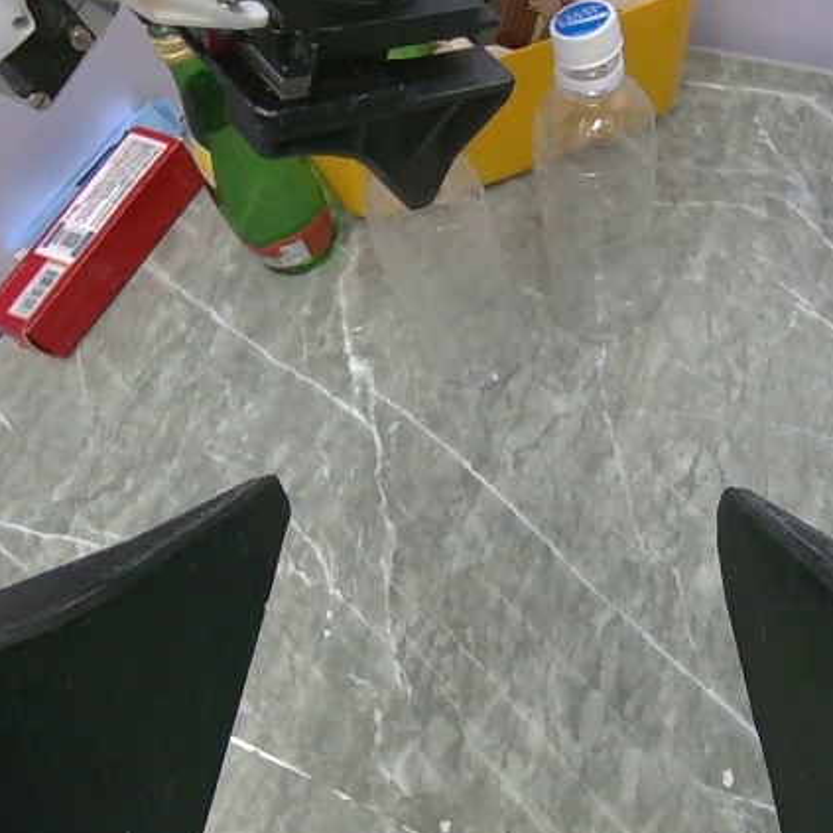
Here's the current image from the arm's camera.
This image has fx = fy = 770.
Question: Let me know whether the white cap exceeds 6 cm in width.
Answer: no

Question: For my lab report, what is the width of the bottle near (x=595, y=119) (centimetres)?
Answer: 6.1

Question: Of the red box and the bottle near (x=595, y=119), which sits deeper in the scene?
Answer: red box

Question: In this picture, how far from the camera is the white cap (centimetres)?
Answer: 32.7

